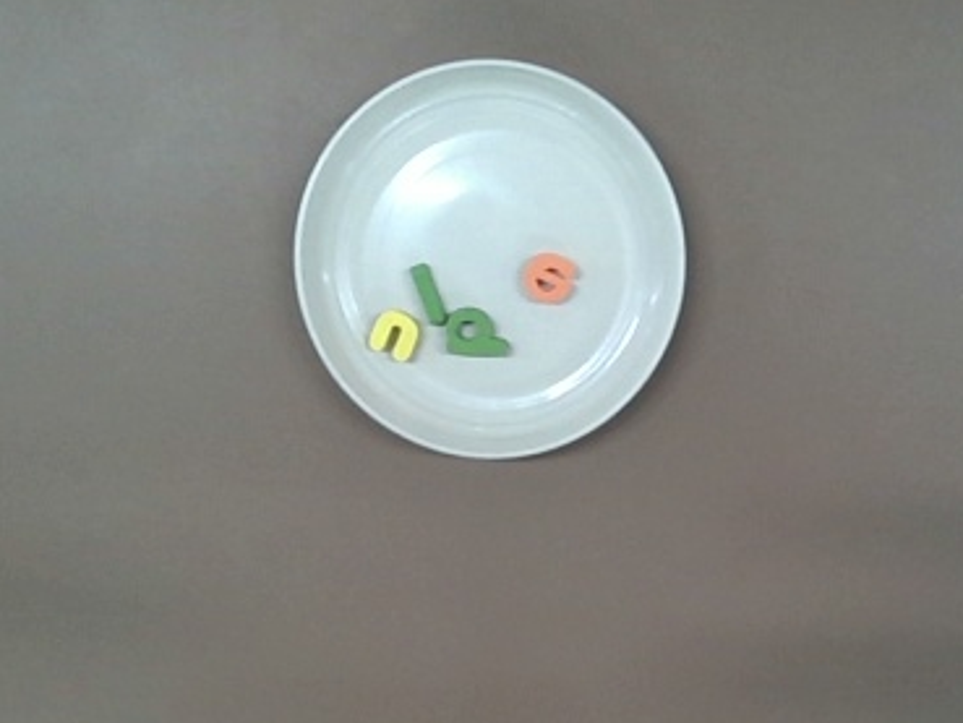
From the image, the width of the plate at (494, 176) is estimated at 0.198 m.
The plate at (494, 176) is at a depth of 0.521 m.
